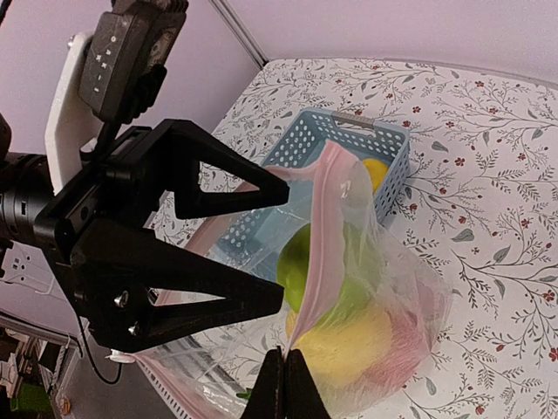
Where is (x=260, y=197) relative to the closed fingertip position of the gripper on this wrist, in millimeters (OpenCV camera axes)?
(-14, -59, 90)

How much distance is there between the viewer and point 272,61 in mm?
823

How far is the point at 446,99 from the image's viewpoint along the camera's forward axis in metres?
0.47

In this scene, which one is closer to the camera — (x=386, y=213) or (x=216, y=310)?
(x=216, y=310)

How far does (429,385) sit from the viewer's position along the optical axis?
0.949ft

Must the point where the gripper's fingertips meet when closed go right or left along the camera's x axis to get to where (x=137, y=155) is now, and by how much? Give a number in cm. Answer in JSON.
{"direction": "left", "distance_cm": 7.1}

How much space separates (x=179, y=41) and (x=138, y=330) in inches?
30.69

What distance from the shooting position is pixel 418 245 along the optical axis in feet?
1.26

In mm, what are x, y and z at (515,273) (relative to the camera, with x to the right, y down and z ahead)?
(305, 85, 296)

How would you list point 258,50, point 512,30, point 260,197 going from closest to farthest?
point 260,197, point 512,30, point 258,50

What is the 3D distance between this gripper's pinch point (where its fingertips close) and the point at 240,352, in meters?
0.39

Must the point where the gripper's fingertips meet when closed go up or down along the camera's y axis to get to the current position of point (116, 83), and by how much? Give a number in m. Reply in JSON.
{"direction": "up", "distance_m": 0.098}

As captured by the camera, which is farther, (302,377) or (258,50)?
(258,50)

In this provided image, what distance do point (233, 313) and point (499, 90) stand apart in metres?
0.58

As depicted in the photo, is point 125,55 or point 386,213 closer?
point 125,55

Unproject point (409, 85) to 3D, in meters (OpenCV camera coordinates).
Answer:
(0.260, -0.245, 0.527)

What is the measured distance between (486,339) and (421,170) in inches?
10.62

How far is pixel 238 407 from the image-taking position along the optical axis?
15.07 inches

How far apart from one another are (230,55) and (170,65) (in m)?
0.20

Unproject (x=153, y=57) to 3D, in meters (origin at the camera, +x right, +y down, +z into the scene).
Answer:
(-0.051, -0.061, 0.102)

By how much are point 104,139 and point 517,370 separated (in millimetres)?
450

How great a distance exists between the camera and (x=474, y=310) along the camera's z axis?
30.6 cm

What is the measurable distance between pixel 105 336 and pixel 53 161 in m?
0.08

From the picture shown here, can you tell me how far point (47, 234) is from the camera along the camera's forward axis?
0.09 meters

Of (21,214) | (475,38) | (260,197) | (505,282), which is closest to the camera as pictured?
(21,214)

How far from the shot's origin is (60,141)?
9.9cm

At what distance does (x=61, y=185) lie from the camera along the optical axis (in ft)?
0.36
